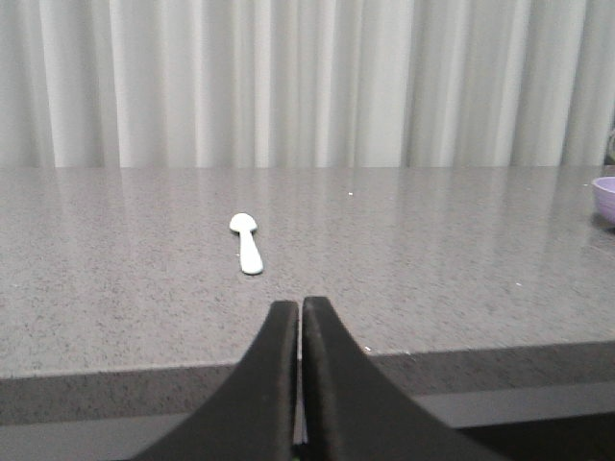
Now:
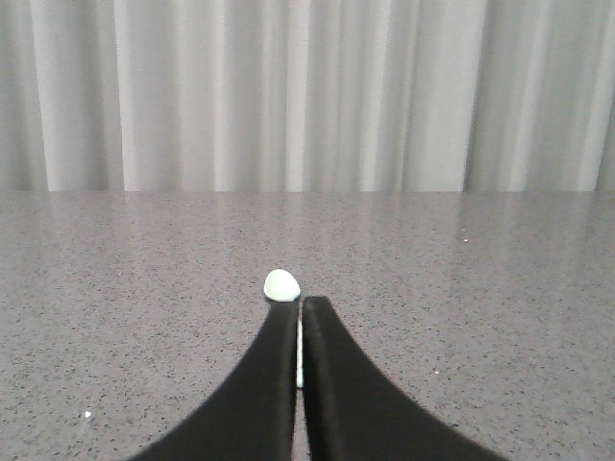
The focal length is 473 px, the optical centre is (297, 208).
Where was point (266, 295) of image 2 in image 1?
[231, 229]
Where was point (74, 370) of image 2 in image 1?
[97, 267]
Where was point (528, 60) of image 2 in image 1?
[452, 57]
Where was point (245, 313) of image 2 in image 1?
[215, 239]
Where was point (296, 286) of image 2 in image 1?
[254, 223]
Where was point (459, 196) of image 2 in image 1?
[398, 170]
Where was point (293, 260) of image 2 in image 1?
[254, 211]
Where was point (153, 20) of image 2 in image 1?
[141, 25]
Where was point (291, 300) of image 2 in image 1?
[249, 230]
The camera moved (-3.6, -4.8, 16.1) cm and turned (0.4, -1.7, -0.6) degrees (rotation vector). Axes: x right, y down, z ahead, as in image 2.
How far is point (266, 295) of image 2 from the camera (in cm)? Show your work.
Same point in image 1: (231, 229)
Lens distortion: small
With the camera's turn undone = (231, 229) rotated by (-0.4, 1.7, 0.6) degrees = (245, 232)
Disparity in y = 232 - 295 = -63 px
Pixels from centre = 232 - 208 = 24 px
Depth = (focal length * move down - pixels from centre * move ahead) / disparity = (473 * (-4.8) - 24 * 16.1) / (-63) = (-2270.4 - 386.4) / (-63) = -2656.8 / (-63) = 42.2 cm
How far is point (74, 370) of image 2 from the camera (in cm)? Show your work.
Same point in image 1: (97, 267)
Lens distortion: small
With the camera's turn undone = (97, 267) rotated by (-0.4, 1.7, 0.6) degrees = (113, 268)
Disparity in y = 268 - 370 = -102 px
Pixels from centre = 268 - 208 = 60 px
Depth = (focal length * move down - pixels from centre * move ahead) / disparity = (473 * (-4.8) - 60 * 16.1) / (-102) = (-2270.4 - 966) / (-102) = -3236.4 / (-102) = 31.7 cm
